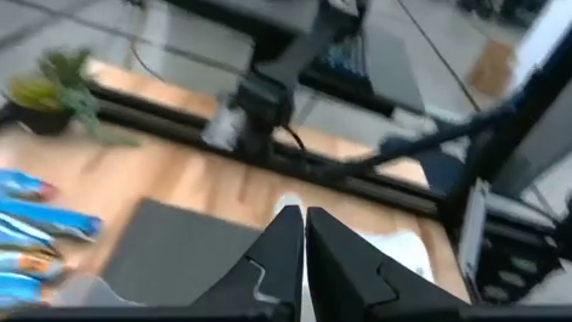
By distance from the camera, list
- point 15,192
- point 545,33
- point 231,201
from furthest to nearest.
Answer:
1. point 545,33
2. point 231,201
3. point 15,192

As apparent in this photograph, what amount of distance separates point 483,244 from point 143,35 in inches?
107.84

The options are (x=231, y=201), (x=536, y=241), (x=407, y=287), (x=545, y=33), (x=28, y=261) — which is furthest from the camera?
(x=545, y=33)

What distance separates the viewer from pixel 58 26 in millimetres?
2525

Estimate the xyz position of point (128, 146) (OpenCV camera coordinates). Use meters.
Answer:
(-0.245, -0.023, 0.598)

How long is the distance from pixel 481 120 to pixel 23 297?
62.0 cm

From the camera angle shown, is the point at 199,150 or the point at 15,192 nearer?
the point at 15,192

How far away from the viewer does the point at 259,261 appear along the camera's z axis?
0.236 ft

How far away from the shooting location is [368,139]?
2541mm

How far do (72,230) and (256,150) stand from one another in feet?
1.004

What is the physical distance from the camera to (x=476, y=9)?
4812 millimetres

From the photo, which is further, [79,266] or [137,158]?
[137,158]

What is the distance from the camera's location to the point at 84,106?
564 mm

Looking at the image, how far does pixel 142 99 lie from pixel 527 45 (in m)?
4.182

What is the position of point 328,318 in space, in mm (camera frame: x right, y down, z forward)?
(9, 32, 81)

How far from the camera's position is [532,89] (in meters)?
0.561

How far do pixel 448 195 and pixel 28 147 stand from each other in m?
0.669

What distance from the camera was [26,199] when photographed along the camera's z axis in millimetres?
459

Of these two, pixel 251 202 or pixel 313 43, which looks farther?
pixel 313 43

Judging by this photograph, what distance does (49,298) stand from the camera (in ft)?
1.212

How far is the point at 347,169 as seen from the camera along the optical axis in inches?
26.06

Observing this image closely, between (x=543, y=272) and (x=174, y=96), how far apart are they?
755 millimetres

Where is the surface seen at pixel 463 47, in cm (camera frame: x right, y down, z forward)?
(213.5, -136.7, 480.5)
